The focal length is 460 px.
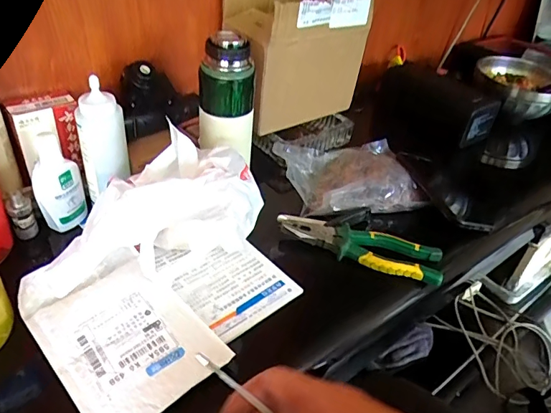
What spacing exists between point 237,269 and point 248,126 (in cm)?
17.6

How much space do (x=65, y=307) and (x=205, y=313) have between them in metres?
0.137

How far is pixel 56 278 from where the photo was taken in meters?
0.457

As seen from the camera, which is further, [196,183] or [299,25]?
[299,25]

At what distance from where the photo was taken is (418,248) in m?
0.548

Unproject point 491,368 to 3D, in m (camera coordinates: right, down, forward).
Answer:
(0.389, 0.292, 0.827)

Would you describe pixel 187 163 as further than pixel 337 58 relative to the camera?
No

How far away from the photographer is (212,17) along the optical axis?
2.160 ft

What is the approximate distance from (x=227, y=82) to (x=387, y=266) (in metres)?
0.279

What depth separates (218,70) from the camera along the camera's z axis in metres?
0.522

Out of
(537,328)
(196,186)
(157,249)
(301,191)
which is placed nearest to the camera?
(196,186)

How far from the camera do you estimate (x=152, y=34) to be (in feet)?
2.018

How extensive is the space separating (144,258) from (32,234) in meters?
0.167

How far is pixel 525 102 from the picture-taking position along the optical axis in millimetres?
758

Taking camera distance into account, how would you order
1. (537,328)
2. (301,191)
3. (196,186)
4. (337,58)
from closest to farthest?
(196,186) < (301,191) < (337,58) < (537,328)

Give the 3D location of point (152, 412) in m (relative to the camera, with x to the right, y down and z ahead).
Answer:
(-0.101, 0.169, 0.376)

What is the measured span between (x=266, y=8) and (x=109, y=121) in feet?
0.999

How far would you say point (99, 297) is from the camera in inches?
17.98

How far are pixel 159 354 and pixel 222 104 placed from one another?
0.931 feet

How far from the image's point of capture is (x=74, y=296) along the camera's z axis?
0.460m

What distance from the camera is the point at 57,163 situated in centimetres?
50.9

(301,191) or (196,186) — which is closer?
(196,186)

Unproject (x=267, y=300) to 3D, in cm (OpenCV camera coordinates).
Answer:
(-0.9, 10.0, 48.6)
